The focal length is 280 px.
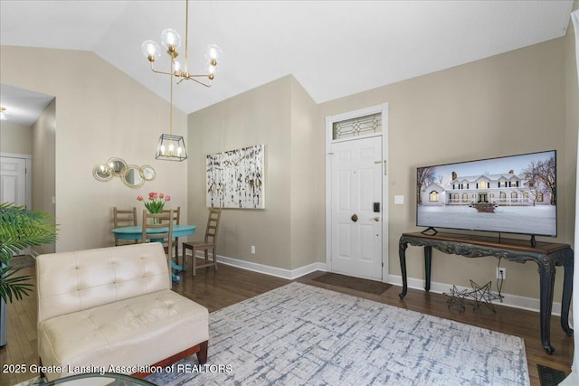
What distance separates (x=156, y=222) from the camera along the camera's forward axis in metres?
4.23

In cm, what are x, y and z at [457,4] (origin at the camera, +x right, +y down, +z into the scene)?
(160, -179, 263)

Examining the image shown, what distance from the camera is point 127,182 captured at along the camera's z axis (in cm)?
513

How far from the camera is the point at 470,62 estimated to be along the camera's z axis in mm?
3238

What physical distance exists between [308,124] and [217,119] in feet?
6.24

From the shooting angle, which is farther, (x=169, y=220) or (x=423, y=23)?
(x=169, y=220)

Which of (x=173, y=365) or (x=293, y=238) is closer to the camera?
(x=173, y=365)

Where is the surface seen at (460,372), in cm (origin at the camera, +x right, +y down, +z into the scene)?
(116, 122, 188)

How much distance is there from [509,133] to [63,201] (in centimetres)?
619

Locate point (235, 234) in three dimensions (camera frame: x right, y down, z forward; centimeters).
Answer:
(-96, 74, 492)

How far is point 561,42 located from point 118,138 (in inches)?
246

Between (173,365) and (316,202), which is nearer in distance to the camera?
(173,365)

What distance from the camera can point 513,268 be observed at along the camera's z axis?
9.74ft

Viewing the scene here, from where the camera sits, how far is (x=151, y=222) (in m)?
4.77

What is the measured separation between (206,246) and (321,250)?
1.87m

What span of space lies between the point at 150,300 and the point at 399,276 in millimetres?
3068

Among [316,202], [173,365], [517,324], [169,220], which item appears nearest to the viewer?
[173,365]

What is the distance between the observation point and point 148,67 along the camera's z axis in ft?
15.7

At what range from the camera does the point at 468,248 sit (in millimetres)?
2688

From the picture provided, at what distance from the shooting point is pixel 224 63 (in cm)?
425

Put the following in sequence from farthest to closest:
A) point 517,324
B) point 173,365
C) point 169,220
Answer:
point 169,220 > point 517,324 > point 173,365

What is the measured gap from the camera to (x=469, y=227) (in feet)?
9.43

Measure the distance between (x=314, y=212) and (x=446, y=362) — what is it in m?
2.86
